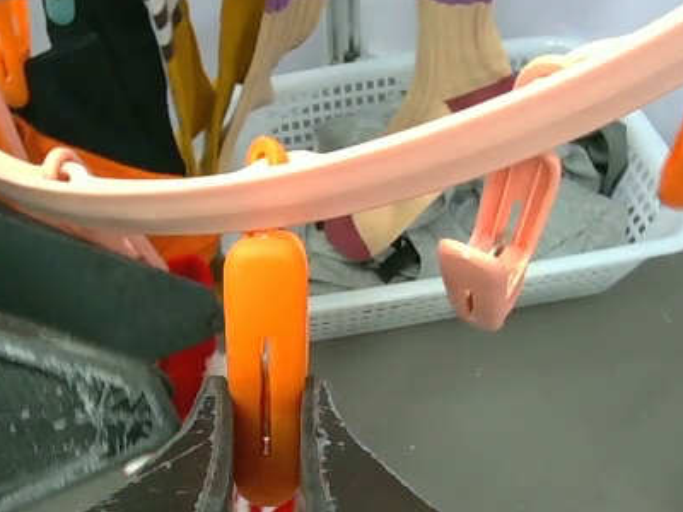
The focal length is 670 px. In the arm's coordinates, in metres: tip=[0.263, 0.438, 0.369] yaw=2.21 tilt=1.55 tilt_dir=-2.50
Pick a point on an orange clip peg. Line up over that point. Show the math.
Orange clip peg: at (267, 349)
Spot straight below the gripper: (275, 391)
Offset right in the image ≈ 0.001 m
Offset up in the image ≈ -0.006 m, after correcting for the viewing angle (in raw pixels, the point is above the landing spot)
Image right, in the arm's axes = (cos(yaw), sin(yaw)) = (cos(2.21), sin(2.21)) = (-0.597, 0.803)
Image up, in the arm's axes = (-sin(yaw), cos(yaw)) = (-0.803, -0.597)
Move = offset right × image right + offset up × image up = 0.001 × (-0.597, 0.803) + (-0.006) × (-0.803, -0.597) = (0.004, 0.004) m
Target = tip + move = (0.263, 0.438) + (0.004, 0.004) = (0.267, 0.442) m
Length of the move = √(0.004² + 0.004²) = 0.006 m
Lined up before the move (within 0.02 m)? 0.006 < 0.02, so yes
